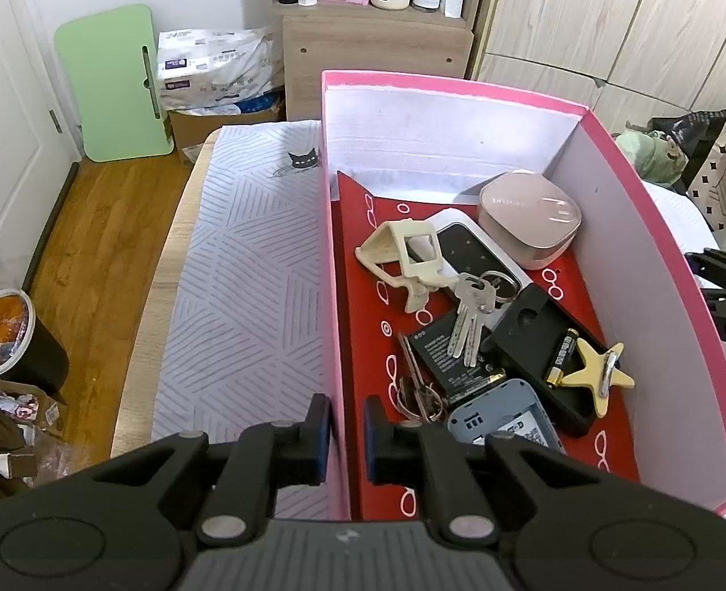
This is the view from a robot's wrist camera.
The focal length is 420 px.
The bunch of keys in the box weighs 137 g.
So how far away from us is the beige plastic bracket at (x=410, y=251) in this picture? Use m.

0.259 m

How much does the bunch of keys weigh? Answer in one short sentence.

The bunch of keys weighs 137 g.

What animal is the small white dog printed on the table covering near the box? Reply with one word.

Cat

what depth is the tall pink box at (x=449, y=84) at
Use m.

0.263 m

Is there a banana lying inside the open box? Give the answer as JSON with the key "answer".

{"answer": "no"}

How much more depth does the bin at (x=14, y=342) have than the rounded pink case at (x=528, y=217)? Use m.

0.430 m

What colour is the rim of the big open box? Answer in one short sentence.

The rim of the box is pink.

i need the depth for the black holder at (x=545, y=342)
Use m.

0.247 m

